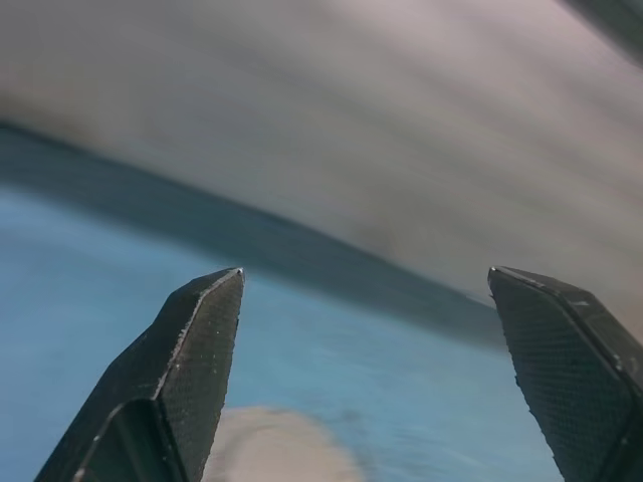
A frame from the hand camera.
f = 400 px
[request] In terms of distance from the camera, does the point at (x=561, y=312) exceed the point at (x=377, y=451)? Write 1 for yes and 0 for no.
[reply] 0
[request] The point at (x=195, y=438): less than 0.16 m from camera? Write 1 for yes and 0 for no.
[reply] 1
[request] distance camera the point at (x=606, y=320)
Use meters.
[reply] 0.070 m
